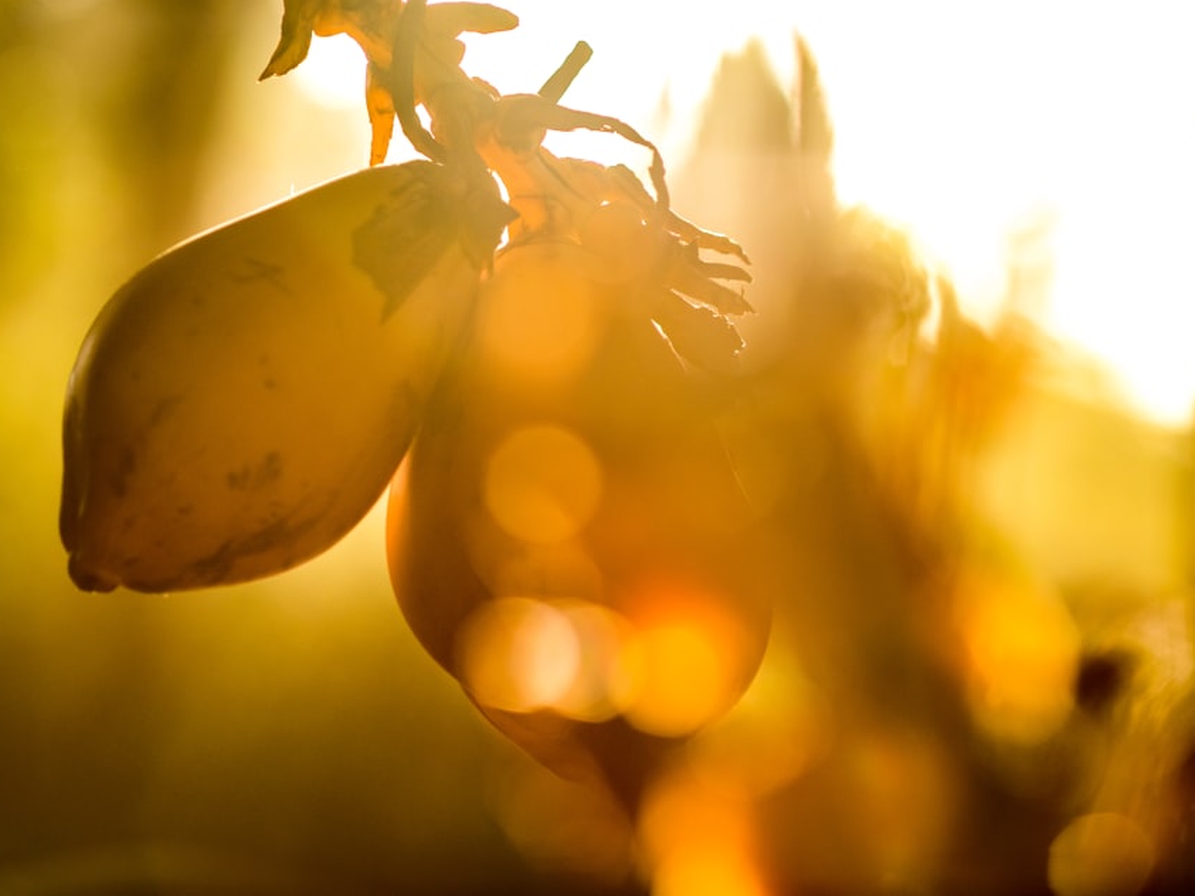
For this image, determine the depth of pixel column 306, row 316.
37.2cm
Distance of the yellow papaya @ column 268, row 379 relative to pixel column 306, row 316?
1.9cm
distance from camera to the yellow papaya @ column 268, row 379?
36.8cm
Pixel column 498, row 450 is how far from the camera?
37.6cm
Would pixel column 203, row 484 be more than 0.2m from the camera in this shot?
yes
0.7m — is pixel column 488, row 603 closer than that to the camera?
yes
